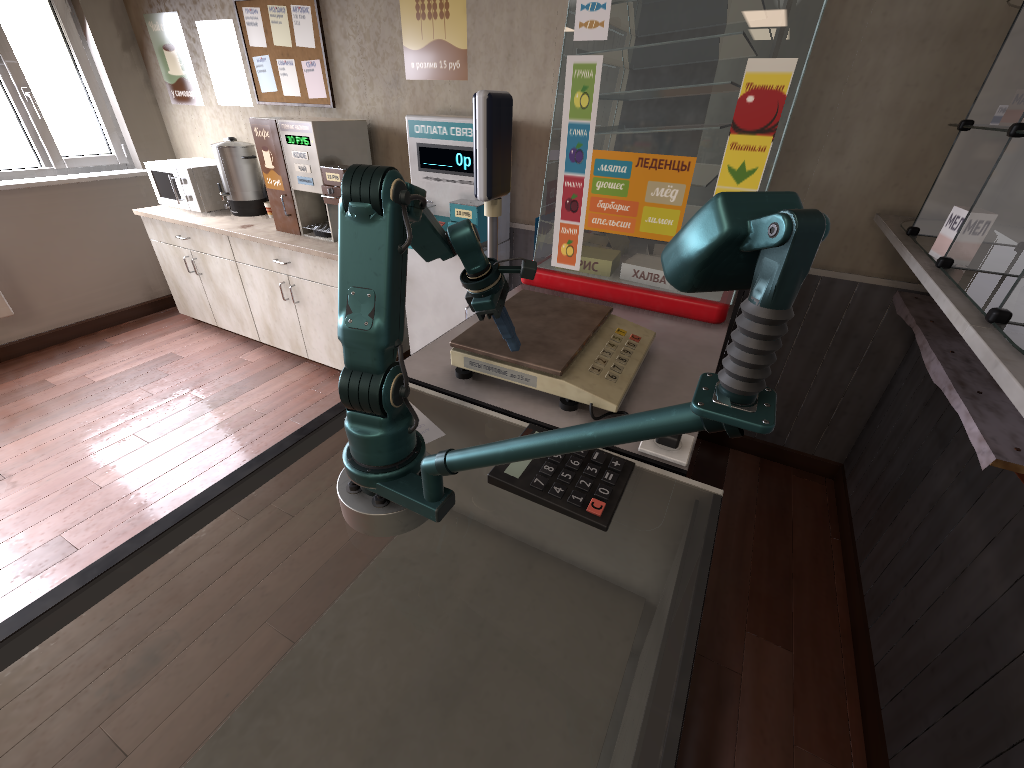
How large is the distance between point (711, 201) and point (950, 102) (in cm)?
180.2

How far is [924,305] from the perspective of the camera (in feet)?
4.96

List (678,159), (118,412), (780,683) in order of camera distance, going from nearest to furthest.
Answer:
(678,159) < (780,683) < (118,412)

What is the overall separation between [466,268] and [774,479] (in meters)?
2.01

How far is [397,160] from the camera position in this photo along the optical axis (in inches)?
95.52

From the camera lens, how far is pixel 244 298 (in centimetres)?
280.0

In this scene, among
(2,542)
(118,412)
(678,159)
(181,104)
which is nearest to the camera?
(678,159)

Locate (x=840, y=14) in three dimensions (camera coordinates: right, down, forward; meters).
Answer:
(1.043, -1.173, 1.414)

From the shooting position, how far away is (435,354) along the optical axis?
1.07 meters

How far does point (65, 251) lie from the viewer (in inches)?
114.59

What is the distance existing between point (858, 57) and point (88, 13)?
4.09m

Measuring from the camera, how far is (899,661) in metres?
1.20

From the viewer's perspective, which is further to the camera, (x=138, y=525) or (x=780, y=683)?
(x=138, y=525)

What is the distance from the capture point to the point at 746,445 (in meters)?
2.23

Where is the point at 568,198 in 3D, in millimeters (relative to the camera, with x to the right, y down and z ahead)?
(165, -541, 1298)

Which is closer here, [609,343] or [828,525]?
[609,343]

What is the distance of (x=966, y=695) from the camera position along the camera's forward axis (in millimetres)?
939

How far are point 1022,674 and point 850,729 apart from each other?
615 mm

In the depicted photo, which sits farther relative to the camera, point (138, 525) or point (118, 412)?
point (118, 412)

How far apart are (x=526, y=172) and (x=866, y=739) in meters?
2.36

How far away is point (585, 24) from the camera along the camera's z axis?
3.554 feet

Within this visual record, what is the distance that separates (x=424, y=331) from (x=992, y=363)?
7.082 feet

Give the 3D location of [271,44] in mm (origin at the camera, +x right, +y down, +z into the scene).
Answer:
(-1321, -1865, 2446)
